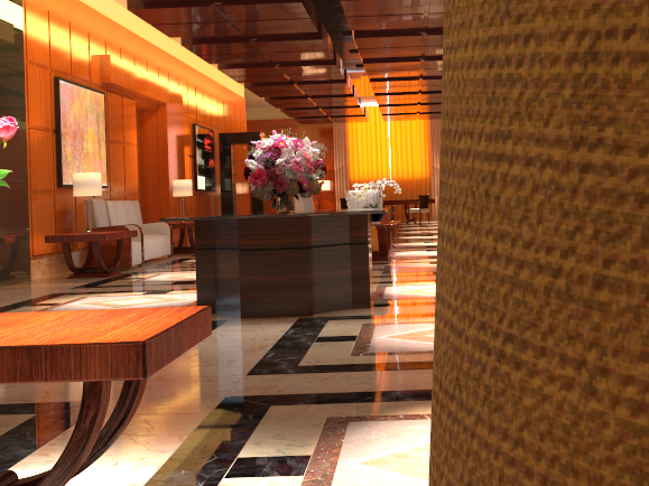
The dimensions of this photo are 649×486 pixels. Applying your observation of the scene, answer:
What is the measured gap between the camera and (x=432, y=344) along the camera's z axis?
557 centimetres

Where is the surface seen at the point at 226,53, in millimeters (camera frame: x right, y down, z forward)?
(-1584, -3089, 16131)

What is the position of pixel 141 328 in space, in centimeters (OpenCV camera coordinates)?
(-44, 21, 245)

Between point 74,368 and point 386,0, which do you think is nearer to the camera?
point 74,368

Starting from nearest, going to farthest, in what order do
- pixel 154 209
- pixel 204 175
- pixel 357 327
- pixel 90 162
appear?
1. pixel 357 327
2. pixel 90 162
3. pixel 154 209
4. pixel 204 175

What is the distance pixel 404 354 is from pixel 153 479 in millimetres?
2363

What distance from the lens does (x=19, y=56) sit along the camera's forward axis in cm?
1191

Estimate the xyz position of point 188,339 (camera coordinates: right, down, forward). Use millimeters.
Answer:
(-351, 251, 2639)

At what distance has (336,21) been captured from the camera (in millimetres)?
18413

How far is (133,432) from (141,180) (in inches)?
587

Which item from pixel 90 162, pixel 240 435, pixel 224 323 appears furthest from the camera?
pixel 90 162

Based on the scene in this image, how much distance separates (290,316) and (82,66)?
8.40 meters

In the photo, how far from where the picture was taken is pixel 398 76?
1993 cm

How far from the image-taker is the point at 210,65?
933 inches

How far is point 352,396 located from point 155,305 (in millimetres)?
4572

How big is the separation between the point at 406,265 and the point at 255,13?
3.85 metres

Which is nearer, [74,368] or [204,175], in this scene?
[74,368]

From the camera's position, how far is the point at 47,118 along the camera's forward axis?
12943mm

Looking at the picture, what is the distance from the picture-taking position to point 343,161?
34596 mm

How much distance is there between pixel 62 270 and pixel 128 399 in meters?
11.2

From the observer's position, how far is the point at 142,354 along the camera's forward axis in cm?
222

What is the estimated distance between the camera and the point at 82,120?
556 inches

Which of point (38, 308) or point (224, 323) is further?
point (38, 308)
